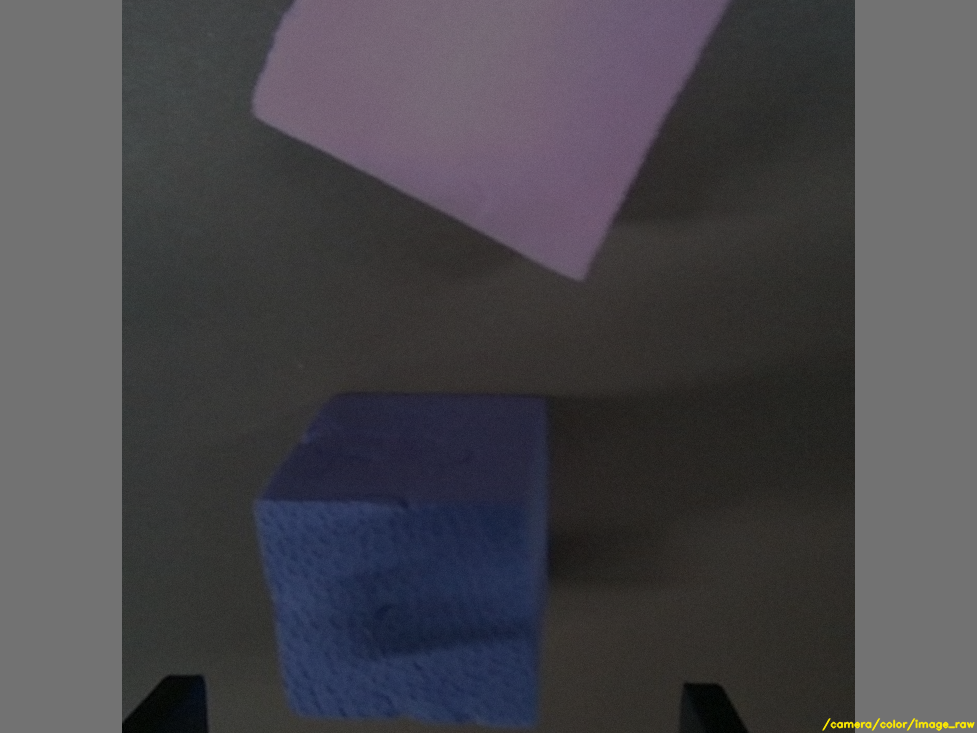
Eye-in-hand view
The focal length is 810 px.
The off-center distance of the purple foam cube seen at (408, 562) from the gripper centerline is 7mm left.
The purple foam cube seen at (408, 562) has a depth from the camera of 164mm.
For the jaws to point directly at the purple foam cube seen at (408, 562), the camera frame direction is up.
